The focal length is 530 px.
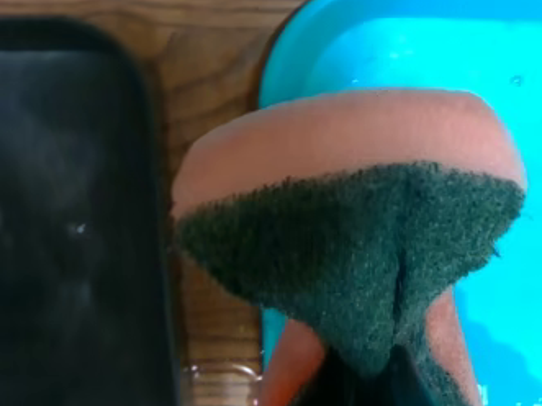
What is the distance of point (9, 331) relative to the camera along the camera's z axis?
0.233 metres

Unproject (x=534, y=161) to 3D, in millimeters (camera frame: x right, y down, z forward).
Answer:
(105, -17, 198)

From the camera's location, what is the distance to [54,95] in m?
0.208

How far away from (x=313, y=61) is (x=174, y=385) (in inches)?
5.71

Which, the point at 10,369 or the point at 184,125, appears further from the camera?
the point at 10,369

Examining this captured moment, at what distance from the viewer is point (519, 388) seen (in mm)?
224

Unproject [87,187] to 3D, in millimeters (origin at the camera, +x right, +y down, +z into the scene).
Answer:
(-67, -6, 215)

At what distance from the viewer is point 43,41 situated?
20.1 cm

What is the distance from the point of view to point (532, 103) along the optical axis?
193 mm

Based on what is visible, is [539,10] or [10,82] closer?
[539,10]

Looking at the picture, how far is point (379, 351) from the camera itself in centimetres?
9.3

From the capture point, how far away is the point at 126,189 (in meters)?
0.214

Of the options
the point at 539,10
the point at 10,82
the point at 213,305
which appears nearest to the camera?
the point at 539,10

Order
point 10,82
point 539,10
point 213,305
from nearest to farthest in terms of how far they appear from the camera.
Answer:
point 539,10 < point 10,82 < point 213,305

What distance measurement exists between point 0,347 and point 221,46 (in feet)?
0.490

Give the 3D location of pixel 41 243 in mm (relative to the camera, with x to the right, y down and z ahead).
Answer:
(-86, 15, 222)

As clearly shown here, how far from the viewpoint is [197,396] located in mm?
239

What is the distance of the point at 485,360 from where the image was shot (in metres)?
0.222

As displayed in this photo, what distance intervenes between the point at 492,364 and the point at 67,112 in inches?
7.84

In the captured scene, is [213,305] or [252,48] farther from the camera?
[213,305]

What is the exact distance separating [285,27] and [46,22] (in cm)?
8.3
